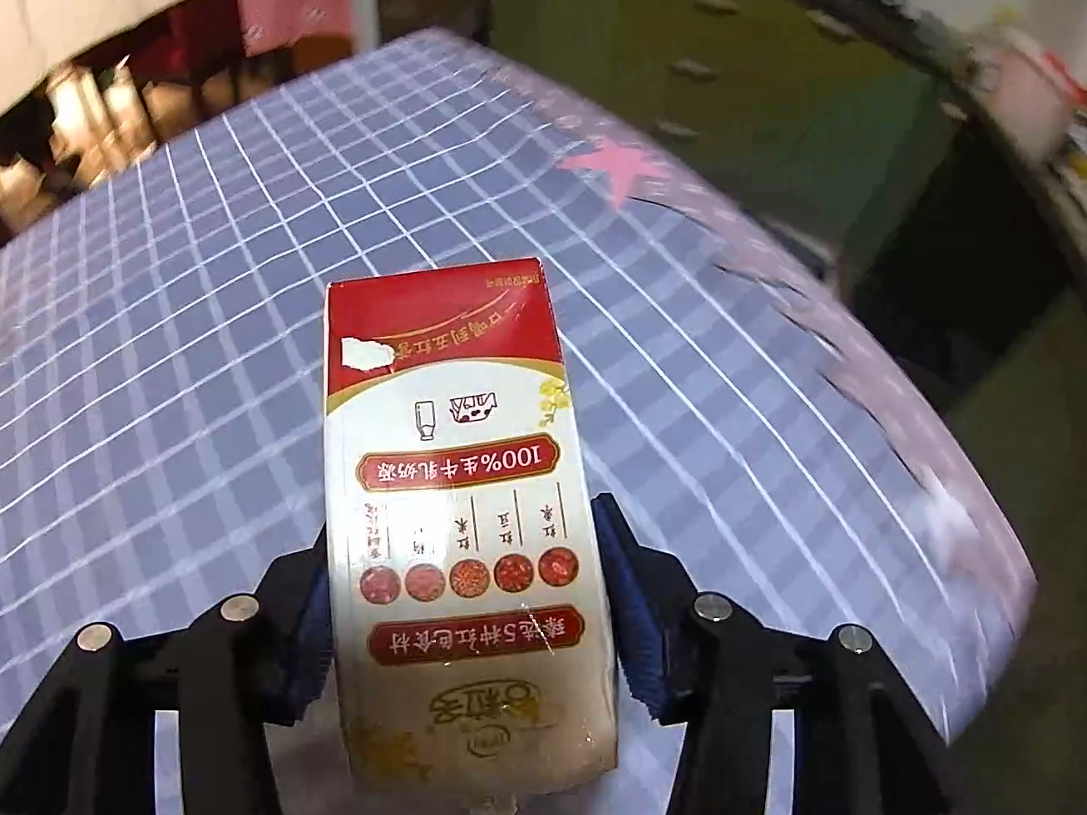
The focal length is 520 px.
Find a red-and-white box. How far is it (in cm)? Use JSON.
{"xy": [465, 570], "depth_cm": 8.2}
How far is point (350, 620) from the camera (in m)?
0.08
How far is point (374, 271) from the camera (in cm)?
24.5
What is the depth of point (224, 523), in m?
0.18
